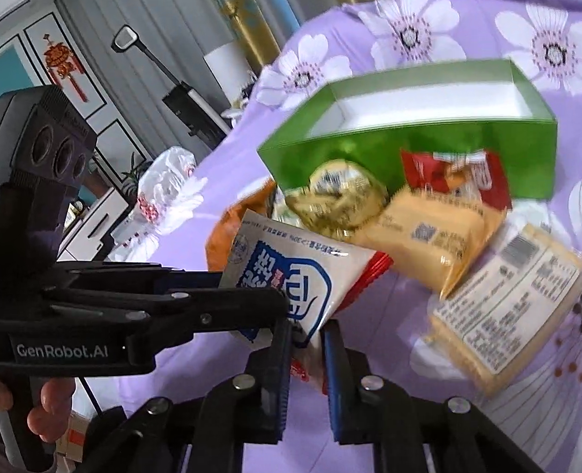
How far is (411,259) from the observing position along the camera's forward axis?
0.514 ft

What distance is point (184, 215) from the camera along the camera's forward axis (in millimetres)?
416

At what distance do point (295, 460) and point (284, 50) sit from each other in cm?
83.3

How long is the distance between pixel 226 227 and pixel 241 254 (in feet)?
0.294

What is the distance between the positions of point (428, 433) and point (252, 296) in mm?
84

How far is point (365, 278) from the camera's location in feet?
0.378

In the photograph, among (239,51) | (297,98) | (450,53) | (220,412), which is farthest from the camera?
(239,51)

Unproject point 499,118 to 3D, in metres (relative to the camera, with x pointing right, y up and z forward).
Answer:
(0.137, 0.083, 0.140)

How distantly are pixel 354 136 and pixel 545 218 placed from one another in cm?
16.5

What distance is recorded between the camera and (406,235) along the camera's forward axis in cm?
16.4

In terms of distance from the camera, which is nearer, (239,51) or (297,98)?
(297,98)

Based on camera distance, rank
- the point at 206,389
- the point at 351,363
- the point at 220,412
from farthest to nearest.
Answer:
the point at 206,389
the point at 351,363
the point at 220,412

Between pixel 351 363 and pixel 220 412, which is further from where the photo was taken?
pixel 351 363

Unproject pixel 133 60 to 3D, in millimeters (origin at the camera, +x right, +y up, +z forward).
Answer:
(-1097, 1221, 1446)

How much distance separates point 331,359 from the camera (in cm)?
8.8

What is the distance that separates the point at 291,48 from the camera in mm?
634

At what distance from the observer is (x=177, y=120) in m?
1.752

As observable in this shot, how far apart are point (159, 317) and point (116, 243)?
40.92 inches

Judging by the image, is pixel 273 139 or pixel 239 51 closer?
pixel 273 139

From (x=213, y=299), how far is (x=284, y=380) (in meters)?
0.043

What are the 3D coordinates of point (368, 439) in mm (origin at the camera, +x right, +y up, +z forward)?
(20, -54, 60)

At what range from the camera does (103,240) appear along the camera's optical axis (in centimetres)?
179.1

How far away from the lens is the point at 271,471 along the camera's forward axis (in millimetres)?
115
